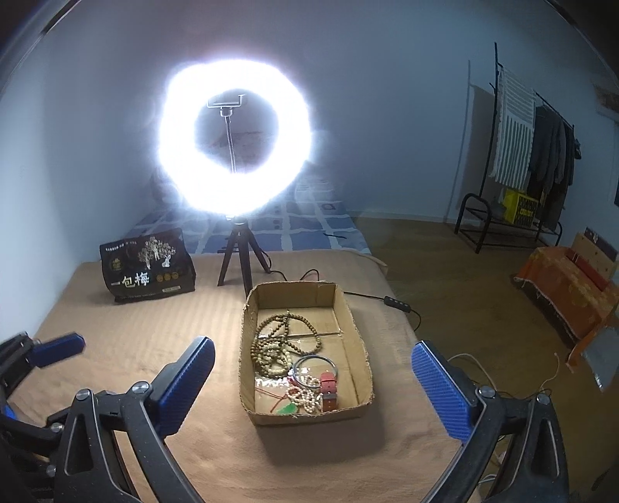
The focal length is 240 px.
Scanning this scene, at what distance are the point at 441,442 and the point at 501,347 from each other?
0.85m

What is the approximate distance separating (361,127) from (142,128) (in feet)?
4.65

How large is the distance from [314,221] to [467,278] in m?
1.00

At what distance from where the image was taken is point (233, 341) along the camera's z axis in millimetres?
411

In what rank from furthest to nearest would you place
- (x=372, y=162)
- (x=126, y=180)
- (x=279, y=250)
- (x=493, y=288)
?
(x=372, y=162)
(x=493, y=288)
(x=126, y=180)
(x=279, y=250)

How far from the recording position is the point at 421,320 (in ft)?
3.15

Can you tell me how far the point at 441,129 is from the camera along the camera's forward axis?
146.0 centimetres

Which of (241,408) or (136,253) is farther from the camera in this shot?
(136,253)

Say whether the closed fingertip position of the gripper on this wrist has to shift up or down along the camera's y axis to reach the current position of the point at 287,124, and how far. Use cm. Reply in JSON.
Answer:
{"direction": "up", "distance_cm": 26.9}

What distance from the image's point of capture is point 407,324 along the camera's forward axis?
18.76 inches

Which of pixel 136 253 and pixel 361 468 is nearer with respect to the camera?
pixel 361 468

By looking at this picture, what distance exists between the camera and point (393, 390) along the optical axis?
337mm

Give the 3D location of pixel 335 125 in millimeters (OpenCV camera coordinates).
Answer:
(174, -1019, 1462)

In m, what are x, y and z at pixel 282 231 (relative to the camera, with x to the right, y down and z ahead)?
(-0.101, -0.130, 0.826)

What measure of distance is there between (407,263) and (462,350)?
658mm

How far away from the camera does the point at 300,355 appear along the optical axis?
15.38 inches

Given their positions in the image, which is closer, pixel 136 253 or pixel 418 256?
pixel 136 253

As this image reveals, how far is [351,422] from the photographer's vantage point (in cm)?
29.3

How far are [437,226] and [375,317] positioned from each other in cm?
173.4

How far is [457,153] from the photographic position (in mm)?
1567

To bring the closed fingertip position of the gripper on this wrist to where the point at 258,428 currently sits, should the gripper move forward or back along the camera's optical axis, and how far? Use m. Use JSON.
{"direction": "forward", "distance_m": 0.149}

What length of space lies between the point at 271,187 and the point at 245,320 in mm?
236

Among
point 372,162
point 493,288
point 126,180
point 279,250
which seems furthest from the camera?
point 372,162

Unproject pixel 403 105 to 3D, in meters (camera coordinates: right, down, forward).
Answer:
(0.688, -1.211, 1.365)

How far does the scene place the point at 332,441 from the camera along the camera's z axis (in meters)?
0.27

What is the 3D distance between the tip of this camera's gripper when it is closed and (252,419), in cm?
21.6

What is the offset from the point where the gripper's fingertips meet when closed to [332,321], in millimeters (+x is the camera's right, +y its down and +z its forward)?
(40, 66, 331)
